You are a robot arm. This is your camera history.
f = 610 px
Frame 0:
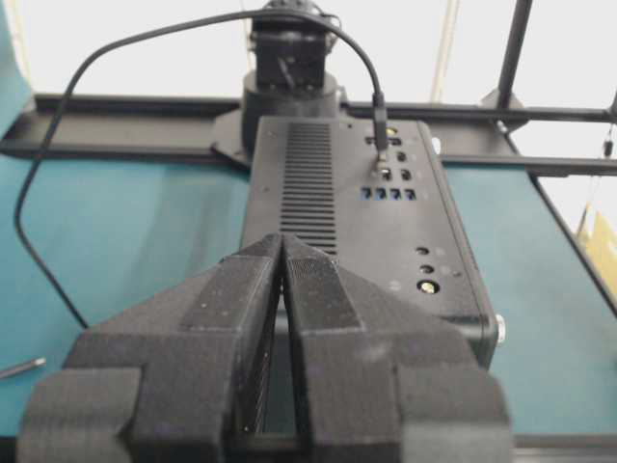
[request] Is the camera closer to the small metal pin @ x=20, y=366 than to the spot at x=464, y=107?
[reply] Yes
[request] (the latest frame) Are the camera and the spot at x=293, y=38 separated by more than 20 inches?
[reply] Yes
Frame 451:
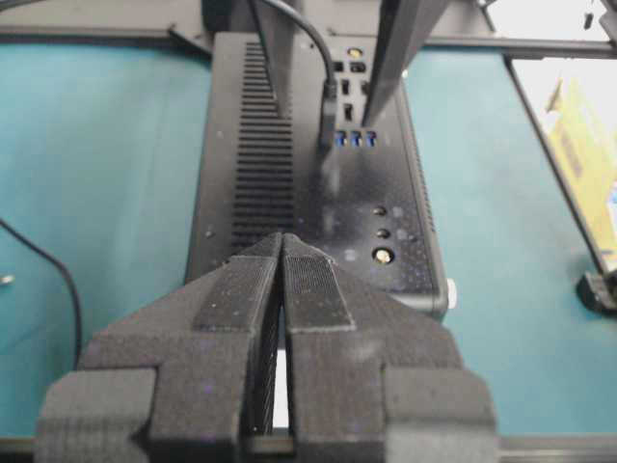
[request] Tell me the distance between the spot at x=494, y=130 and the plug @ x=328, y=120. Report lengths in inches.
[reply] About 15.3 inches
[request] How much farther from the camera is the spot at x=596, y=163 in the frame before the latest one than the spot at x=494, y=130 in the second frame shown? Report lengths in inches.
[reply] 4.2 inches
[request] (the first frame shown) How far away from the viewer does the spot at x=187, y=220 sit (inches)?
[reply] About 25.0 inches
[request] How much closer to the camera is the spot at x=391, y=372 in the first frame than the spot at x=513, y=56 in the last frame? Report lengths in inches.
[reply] 27.4 inches
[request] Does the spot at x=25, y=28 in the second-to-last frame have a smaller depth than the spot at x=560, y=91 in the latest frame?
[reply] No
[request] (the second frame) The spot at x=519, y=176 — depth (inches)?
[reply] About 24.1 inches
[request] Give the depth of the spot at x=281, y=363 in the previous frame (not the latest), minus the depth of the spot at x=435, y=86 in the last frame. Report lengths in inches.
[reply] -16.4 inches
